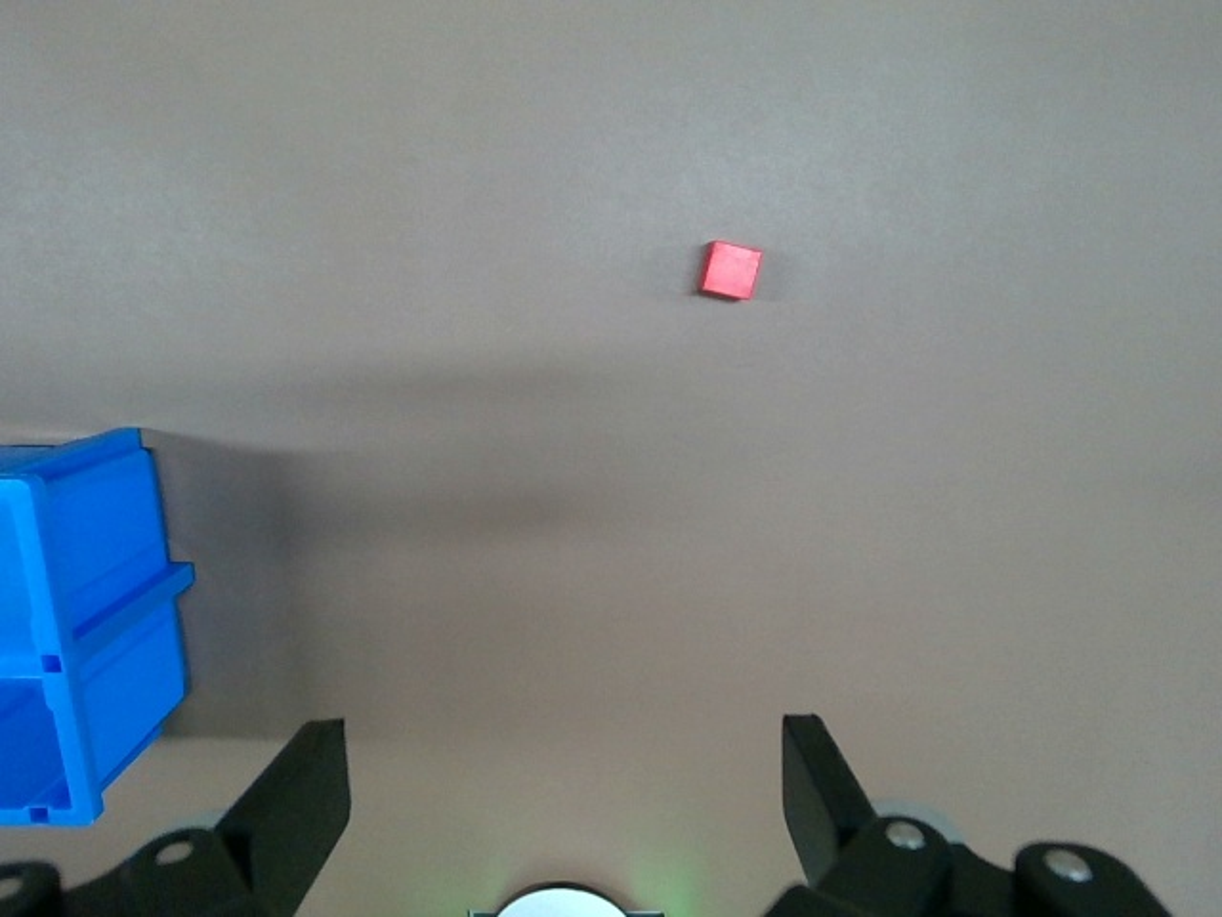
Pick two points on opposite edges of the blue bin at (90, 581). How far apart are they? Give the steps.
Real size ~ 26.5 cm
Opposite edges: (96, 438), (96, 818)
Size in pixels = 818 - 438 = 380 px
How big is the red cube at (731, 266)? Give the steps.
Real size ~ 3.7 cm
Opposite edges: (724, 297), (736, 245)
Size in pixels = sqrt((736 - 724)**2 + (297 - 245)**2) = 53 px
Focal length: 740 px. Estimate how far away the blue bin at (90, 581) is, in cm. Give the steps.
Depth = focal length * real size / size in pixels = 740 * 26.5 / 380 = 51.6 cm
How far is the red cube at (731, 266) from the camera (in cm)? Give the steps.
Depth = focal length * real size / size in pixels = 740 * 3.7 / 53 = 51.7 cm
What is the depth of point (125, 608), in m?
0.535
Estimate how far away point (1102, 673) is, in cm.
62.6
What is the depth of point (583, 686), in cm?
63.7
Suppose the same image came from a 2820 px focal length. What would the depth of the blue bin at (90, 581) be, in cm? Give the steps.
Depth = focal length * real size / size in pixels = 2820 * 26.5 / 380 = 196.7 cm
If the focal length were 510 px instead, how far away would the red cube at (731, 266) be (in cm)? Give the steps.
Depth = focal length * real size / size in pixels = 510 * 3.7 / 53 = 35.6 cm
